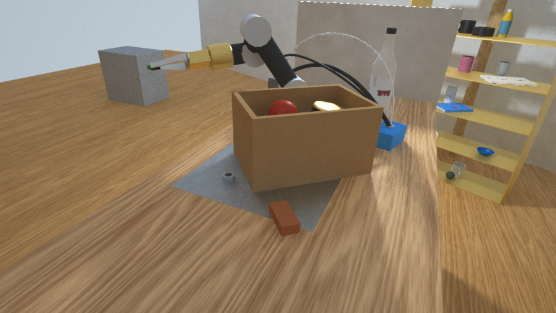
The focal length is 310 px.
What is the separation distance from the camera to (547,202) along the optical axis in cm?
202.8

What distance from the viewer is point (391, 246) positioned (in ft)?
1.812

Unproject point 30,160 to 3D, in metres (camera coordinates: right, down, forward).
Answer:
(-1.796, 0.029, 2.284)

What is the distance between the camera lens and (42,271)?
479 mm

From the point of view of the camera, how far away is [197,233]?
56.4cm

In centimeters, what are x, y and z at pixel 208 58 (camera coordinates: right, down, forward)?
(-19.3, -27.2, 86.9)

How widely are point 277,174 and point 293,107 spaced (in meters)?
0.173

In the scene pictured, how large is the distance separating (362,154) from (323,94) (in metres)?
0.209

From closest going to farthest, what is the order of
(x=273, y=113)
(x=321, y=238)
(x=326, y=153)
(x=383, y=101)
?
(x=321, y=238) < (x=326, y=153) < (x=273, y=113) < (x=383, y=101)

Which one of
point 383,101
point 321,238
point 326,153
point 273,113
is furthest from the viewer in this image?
point 383,101

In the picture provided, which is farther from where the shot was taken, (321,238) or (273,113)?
(273,113)

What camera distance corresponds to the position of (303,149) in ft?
2.220

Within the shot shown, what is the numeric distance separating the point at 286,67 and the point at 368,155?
0.356 m

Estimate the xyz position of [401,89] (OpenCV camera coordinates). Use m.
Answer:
(0.527, -0.288, 1.347)

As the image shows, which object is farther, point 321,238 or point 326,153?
point 326,153

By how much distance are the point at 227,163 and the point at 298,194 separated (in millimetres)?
215

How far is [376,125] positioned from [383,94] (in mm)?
379

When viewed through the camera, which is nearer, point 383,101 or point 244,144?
point 244,144

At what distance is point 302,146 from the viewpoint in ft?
2.202

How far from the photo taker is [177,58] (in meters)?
0.831

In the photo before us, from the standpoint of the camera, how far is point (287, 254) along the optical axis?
0.526 metres

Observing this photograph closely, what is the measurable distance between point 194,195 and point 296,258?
270 mm

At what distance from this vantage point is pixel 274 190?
2.273 ft
